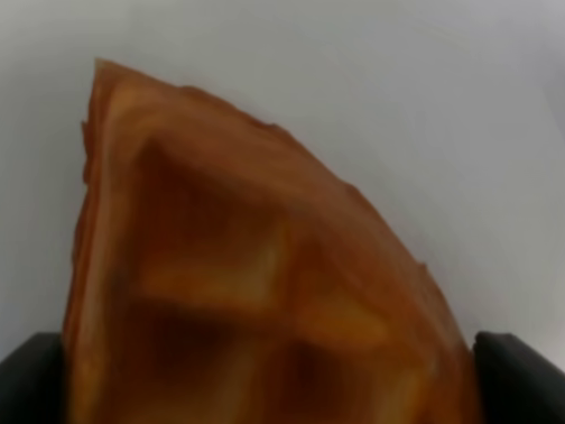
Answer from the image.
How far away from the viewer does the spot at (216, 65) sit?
11.1 cm
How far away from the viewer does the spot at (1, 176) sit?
10.8 cm
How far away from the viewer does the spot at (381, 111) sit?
11.5 cm
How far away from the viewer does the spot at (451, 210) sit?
11.7 cm
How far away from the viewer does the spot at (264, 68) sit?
11.2 cm
